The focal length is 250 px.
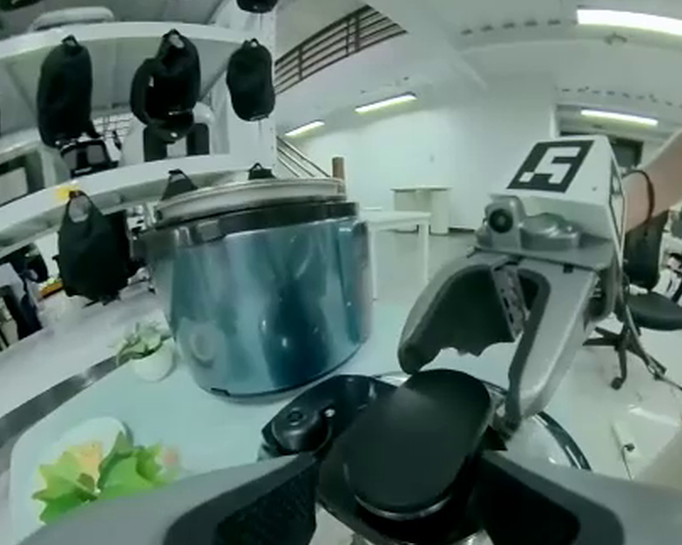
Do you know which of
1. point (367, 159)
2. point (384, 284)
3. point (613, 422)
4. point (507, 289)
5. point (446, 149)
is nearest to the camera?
point (507, 289)

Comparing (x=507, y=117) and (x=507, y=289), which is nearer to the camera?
(x=507, y=289)

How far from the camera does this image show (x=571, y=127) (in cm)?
353.0

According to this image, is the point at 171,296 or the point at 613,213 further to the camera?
the point at 171,296

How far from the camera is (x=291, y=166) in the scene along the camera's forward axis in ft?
16.140

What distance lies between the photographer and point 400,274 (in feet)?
9.390

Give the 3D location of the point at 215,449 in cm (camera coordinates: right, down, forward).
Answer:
(-13.6, 16.6, 21.3)

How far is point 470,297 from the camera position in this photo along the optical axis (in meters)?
0.172

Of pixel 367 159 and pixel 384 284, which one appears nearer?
pixel 384 284

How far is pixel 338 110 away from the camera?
16.630 ft

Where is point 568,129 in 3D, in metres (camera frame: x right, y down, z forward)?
(4.120, -3.138, 3.624)

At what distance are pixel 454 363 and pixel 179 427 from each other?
1.088ft

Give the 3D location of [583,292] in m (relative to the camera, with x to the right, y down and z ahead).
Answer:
(0.124, 0.004, 0.096)

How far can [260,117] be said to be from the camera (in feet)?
2.645

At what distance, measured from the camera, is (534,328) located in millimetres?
102

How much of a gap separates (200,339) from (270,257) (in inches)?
4.37

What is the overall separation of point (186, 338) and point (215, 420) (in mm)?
97

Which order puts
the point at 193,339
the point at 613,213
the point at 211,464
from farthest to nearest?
the point at 193,339, the point at 211,464, the point at 613,213

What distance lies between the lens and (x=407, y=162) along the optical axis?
4.391 m

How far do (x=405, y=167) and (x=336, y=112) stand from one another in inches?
80.12

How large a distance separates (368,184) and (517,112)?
283.4cm

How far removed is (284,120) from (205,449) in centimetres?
636.5

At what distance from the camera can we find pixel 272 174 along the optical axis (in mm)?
828
